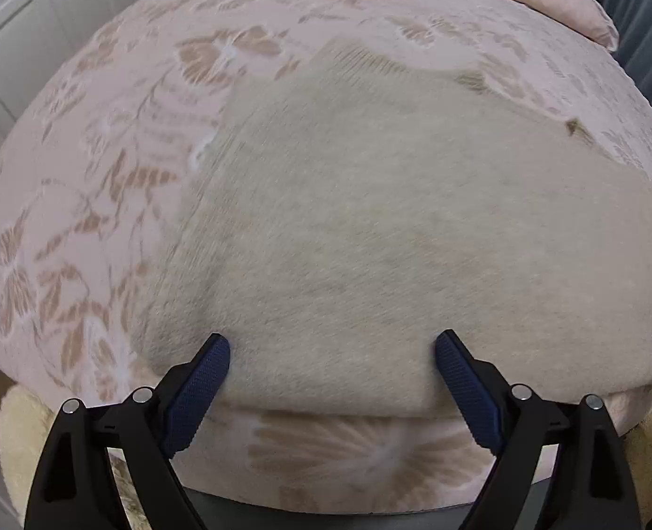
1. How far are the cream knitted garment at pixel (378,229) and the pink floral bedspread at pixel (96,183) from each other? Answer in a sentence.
distance from the cream knitted garment at pixel (378,229) to the pink floral bedspread at pixel (96,183) is roughly 216 mm
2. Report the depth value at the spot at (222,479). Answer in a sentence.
The picture puts the spot at (222,479) at a depth of 121 mm.
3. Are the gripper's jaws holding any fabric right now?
No, both jaws are open and empty.
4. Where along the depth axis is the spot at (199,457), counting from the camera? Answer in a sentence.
The spot at (199,457) lies at roughly 122 mm from the camera.
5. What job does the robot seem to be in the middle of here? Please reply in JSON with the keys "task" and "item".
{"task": "handling or folding clothing", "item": "knitted garment"}
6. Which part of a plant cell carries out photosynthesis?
The chloroplast
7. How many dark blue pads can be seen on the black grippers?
Two pads
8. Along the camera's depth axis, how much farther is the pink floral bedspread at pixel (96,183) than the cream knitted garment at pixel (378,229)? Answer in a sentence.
From the viewpoint, the pink floral bedspread at pixel (96,183) is farther than the cream knitted garment at pixel (378,229) by approximately 37 mm.
